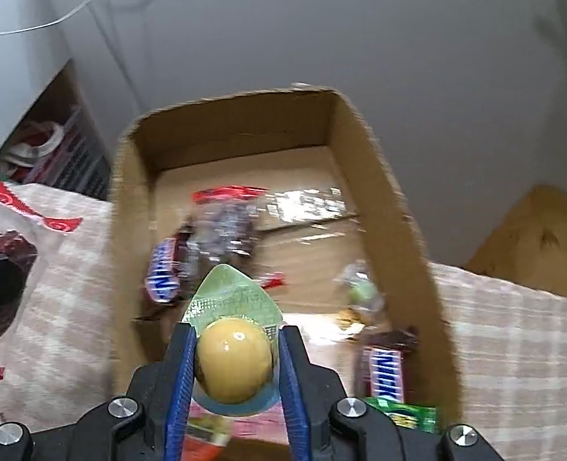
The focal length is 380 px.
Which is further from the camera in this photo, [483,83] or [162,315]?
[483,83]

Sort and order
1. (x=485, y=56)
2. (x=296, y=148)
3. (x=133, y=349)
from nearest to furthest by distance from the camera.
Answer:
1. (x=133, y=349)
2. (x=296, y=148)
3. (x=485, y=56)

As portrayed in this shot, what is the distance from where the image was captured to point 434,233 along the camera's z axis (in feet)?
2.847

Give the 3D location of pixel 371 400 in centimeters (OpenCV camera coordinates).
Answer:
(5.0, 9.1, 18.8)

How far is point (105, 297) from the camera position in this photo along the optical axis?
0.251m

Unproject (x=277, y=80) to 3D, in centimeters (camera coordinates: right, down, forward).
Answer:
(-0.5, -25.4, 60.5)

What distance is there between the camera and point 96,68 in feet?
2.114

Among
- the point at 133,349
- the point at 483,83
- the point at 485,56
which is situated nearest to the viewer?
the point at 133,349

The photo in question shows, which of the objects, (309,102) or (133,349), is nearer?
(133,349)

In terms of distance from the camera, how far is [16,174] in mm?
636

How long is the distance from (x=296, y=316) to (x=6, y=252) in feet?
0.502

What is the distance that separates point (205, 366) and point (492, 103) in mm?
618

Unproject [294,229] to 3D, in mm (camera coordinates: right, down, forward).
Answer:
(8, -1, 279)

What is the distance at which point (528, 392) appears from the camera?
0.728 feet

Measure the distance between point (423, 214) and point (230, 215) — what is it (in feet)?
2.201

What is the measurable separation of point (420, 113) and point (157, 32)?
0.465 m

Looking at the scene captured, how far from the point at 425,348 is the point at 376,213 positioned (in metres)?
0.098

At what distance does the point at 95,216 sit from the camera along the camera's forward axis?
11.27 inches

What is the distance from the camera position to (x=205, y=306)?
0.406 feet

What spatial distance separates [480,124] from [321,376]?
0.627 metres

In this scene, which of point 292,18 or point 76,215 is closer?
point 76,215

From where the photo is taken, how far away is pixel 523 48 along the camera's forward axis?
1.410ft

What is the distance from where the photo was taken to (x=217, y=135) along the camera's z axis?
294 millimetres
